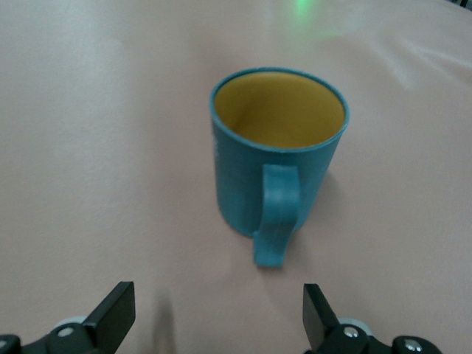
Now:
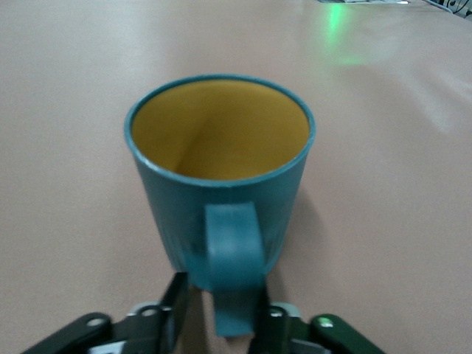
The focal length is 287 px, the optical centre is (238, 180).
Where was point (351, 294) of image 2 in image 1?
[360, 208]
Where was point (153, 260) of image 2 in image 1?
[212, 202]
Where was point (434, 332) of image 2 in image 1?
[417, 224]
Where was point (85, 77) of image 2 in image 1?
[93, 61]
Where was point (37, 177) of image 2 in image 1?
[89, 151]
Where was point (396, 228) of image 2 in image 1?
[384, 162]
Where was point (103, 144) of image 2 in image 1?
[136, 119]
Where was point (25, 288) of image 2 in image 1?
[120, 232]
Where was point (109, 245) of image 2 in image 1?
[173, 196]
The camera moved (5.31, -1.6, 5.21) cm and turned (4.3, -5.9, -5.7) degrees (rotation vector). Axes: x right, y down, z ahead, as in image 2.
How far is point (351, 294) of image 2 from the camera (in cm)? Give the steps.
Match in image 1: (360, 208)
Lens distortion: small
Without the rotation = (360, 208) rotated by (-4.3, 5.9, 5.7) degrees = (394, 246)
Disparity in y = 246 - 294 = -48 px
Pixels from centre = 246 - 180 = 66 px
Depth = (focal length * move down - pixels from centre * move ahead) / disparity = (287 * (-1.6) - 66 * 5.21) / (-48) = (-459.2 - 343.86) / (-48) = -803.06 / (-48) = 16.7 cm
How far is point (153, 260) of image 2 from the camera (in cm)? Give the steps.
Match in image 1: (212, 202)
Lens distortion: small
Without the rotation = (212, 202) rotated by (-4.3, 5.9, 5.7) degrees = (238, 222)
Disparity in x = 238 - 153 = 85 px
Pixels from centre = 238 - 238 = 0 px
Depth = (focal length * move right - pixels from centre * move ahead) / disparity = (287 * 5.31 - 0 * 5.21) / 85 = (1523.97 - 0) / 85 = 1523.97 / 85 = 17.9 cm
